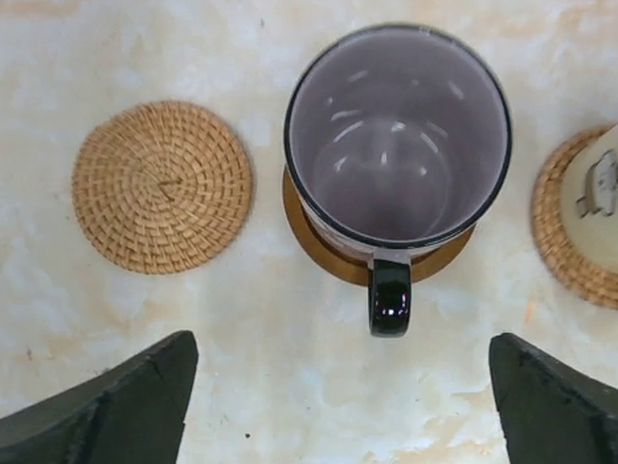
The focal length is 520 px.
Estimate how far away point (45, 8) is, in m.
0.30
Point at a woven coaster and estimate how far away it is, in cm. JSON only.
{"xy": [162, 179], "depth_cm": 28.4}
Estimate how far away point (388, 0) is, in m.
0.30
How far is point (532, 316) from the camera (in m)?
0.29
